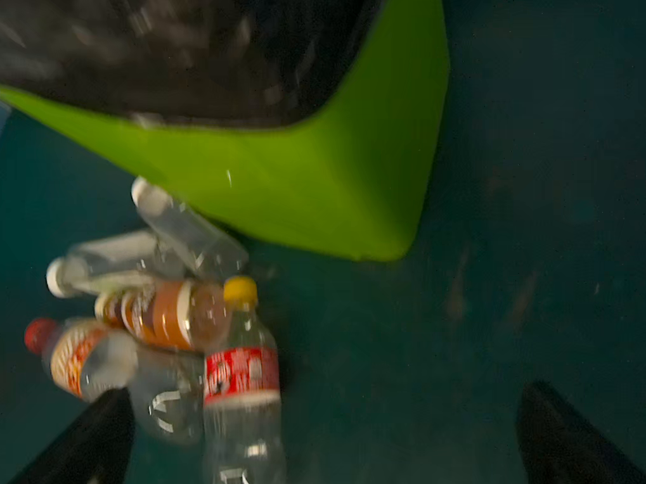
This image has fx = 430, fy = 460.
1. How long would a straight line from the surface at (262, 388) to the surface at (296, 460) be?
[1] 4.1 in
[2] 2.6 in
2
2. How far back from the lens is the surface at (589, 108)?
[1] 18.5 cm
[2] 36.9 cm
2
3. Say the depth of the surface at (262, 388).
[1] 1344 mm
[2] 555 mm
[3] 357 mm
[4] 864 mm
3
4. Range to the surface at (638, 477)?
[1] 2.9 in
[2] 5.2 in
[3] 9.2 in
1
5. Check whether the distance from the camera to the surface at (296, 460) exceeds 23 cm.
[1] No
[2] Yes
2
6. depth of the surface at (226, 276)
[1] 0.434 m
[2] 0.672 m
1
